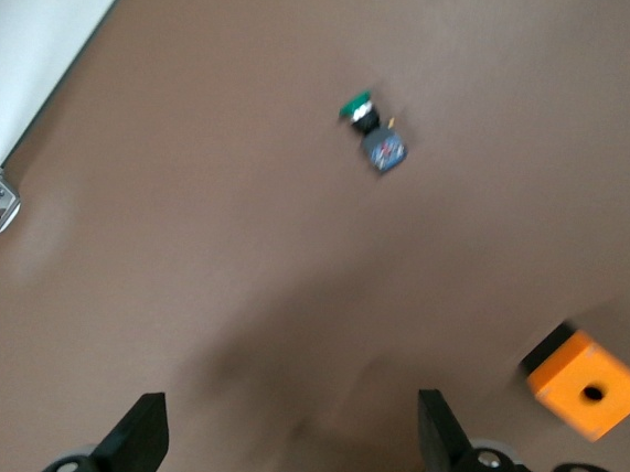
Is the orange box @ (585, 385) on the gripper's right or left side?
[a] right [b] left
[a] right
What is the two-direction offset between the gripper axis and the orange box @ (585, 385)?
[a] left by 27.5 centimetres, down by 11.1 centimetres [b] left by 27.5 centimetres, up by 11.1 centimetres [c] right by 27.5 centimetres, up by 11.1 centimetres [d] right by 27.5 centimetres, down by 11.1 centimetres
[d] right by 27.5 centimetres, down by 11.1 centimetres
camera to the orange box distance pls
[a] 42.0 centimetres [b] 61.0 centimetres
[a] 42.0 centimetres
